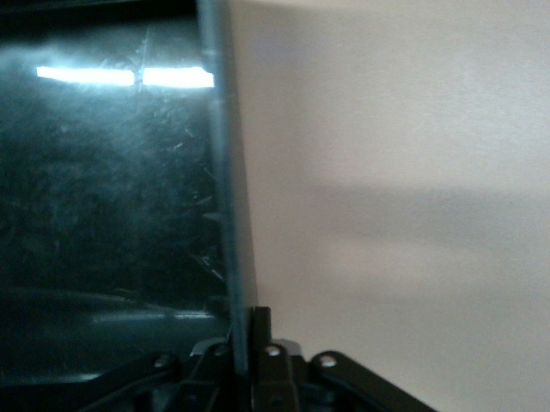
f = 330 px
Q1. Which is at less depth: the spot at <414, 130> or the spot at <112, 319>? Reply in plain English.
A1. Weighing the spot at <414, 130> against the spot at <112, 319> for camera distance, the nearer is the spot at <414, 130>.

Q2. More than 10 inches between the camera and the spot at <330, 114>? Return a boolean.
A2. false

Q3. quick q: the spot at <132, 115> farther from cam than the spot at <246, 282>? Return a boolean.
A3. true

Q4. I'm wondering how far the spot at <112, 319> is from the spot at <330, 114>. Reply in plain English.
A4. A straight line from the spot at <330, 114> to the spot at <112, 319> would be 7.1 inches long.

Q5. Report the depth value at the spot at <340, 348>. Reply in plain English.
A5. From the lens, the spot at <340, 348> is about 8.2 inches away.

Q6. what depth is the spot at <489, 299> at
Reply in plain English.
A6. The spot at <489, 299> appears at a camera distance of 7.8 inches.

